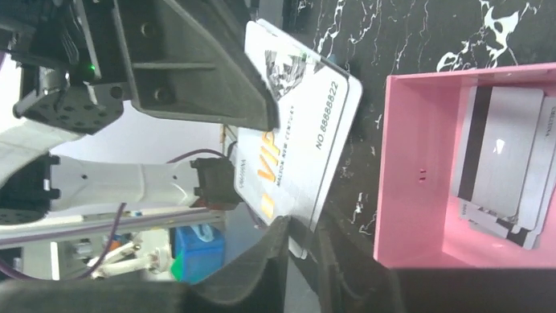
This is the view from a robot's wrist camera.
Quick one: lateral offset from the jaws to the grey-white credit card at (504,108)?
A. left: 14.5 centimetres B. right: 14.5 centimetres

B

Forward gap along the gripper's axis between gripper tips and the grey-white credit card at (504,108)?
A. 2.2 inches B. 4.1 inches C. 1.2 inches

B

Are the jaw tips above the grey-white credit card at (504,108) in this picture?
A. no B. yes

A

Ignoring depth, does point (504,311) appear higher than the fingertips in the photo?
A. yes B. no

B

